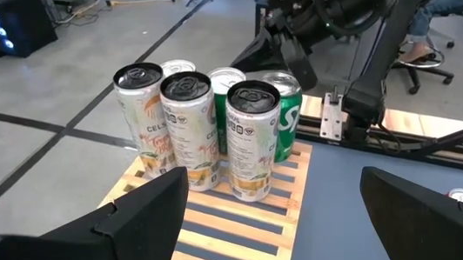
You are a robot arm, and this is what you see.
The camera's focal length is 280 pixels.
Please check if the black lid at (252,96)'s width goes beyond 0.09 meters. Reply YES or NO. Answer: NO.
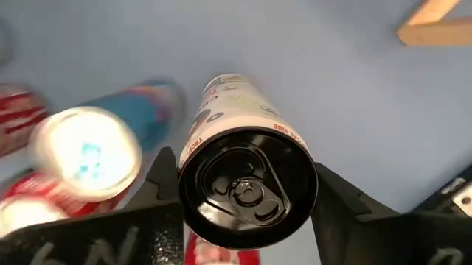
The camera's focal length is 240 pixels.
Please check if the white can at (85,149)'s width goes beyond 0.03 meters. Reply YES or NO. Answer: YES.
